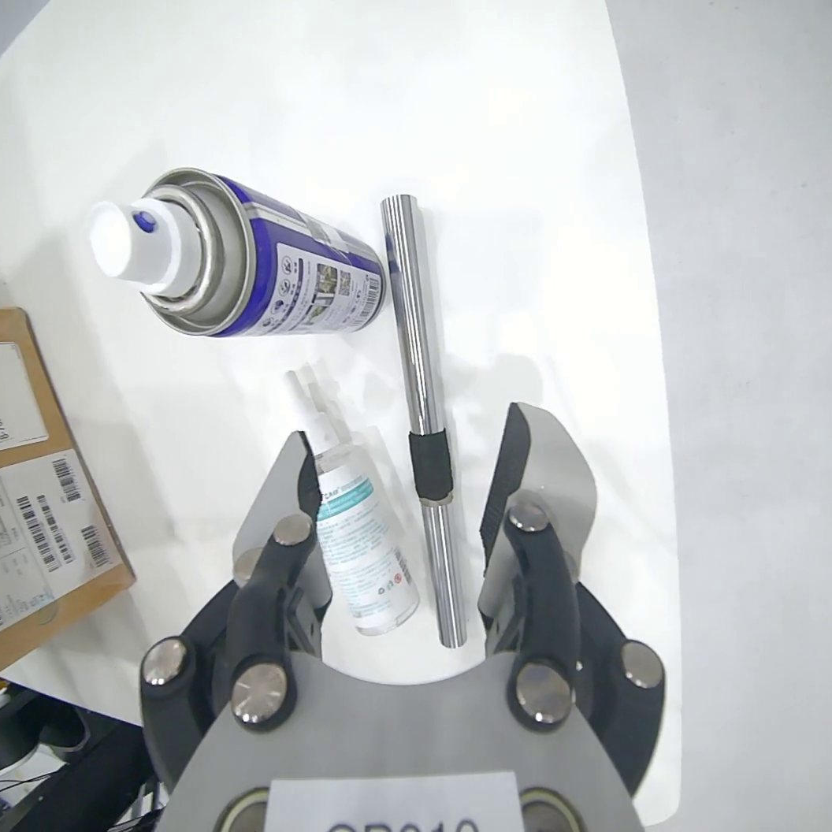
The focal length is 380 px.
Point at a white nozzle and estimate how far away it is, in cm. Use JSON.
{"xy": [144, 247], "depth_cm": 8.3}
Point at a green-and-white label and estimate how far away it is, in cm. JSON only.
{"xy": [363, 543], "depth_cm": 18.6}
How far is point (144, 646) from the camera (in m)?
0.34
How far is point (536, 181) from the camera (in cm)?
15.3
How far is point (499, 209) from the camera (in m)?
0.16
